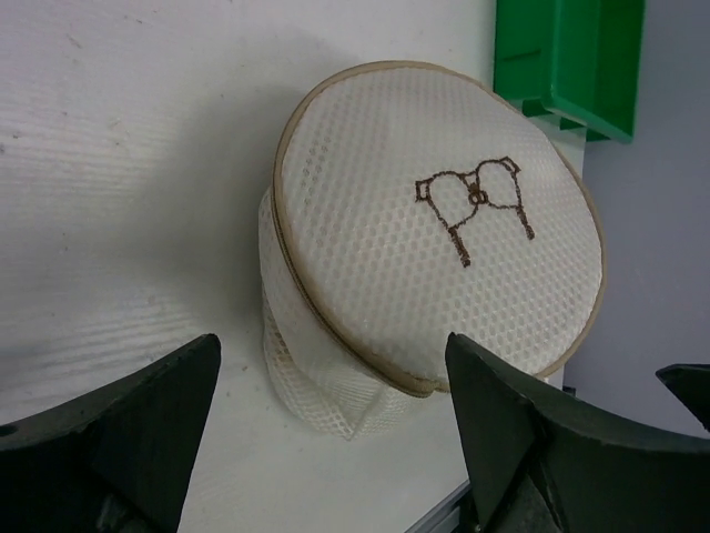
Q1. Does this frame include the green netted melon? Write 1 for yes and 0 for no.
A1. 0

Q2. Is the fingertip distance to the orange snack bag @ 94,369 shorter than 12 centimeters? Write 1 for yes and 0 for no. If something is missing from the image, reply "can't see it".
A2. can't see it

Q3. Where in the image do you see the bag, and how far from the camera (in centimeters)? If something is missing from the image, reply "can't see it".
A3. 433,222, 16.9 centimeters

